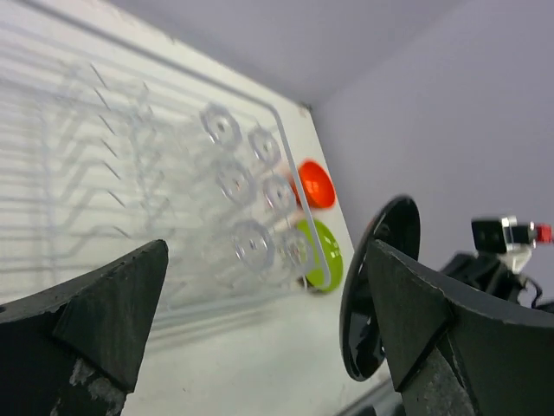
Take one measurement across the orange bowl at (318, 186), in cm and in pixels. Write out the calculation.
Physical span ~ 10.7 cm
Opposite edges: (308, 160), (325, 208)
Span in the image = sqrt((325 - 308)**2 + (208 - 160)**2) = 51 px
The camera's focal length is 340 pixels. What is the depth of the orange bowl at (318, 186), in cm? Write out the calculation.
Depth = focal length * physical span / span in the image = 340 * 10.7 / 51 = 71.3 cm
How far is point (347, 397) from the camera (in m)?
0.594
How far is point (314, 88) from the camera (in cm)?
91.7
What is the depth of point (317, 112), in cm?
100.6
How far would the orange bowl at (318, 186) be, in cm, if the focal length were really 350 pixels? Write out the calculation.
Depth = focal length * physical span / span in the image = 350 * 10.7 / 51 = 73.4 cm
